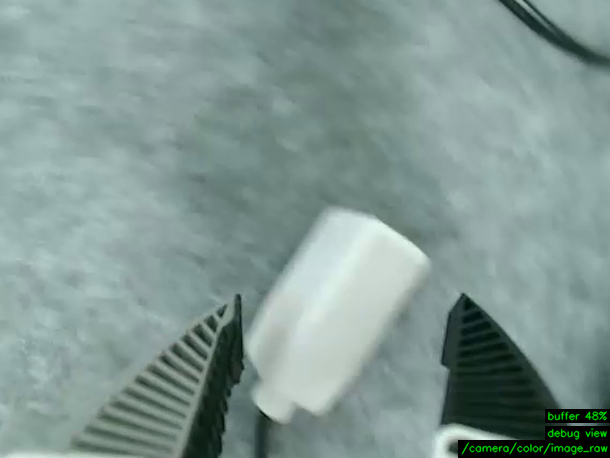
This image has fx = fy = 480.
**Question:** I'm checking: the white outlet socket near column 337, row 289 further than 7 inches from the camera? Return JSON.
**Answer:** {"estimate": false}

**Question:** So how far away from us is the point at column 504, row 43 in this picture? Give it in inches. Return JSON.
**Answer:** {"estimate_in": 6.1}

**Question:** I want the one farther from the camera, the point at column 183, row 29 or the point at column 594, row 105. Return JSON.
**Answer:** {"estimate": "point at column 594, row 105"}

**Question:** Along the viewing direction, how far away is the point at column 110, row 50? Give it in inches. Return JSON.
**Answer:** {"estimate_in": 5.1}

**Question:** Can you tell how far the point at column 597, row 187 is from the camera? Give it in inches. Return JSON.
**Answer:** {"estimate_in": 6.5}

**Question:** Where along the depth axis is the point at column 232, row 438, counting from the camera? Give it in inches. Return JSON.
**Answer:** {"estimate_in": 5.6}

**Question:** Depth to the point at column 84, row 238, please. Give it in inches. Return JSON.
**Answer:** {"estimate_in": 5.1}

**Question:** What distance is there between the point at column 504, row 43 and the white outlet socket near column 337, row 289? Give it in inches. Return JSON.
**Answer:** {"estimate_in": 3.8}

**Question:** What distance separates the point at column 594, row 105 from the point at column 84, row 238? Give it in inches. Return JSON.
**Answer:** {"estimate_in": 6.5}

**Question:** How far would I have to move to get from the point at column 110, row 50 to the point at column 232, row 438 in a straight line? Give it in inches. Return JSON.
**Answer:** {"estimate_in": 4.5}

